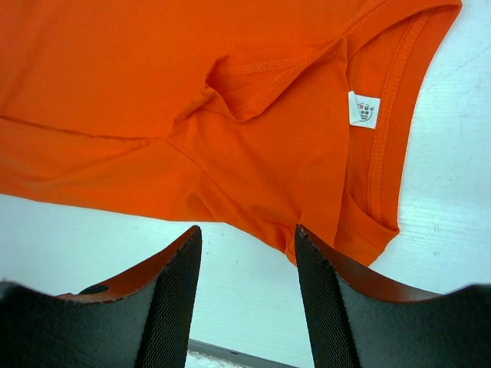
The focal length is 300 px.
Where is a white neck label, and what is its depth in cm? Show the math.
Pixel: (363, 109)
Edges: (349, 108), (378, 113)
Size in pixels = √((378 − 349)² + (113 − 108)²) = 29 px
Physical size ≈ 2.4 cm
Distance from the camera = focal length × physical size / size in pixels = 300 × 2.4 / 29 = 24.8 cm
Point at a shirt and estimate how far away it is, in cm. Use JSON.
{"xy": [192, 100], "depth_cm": 29.1}
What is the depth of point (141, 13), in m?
0.290
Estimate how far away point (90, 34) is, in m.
0.309
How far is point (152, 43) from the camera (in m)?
0.293
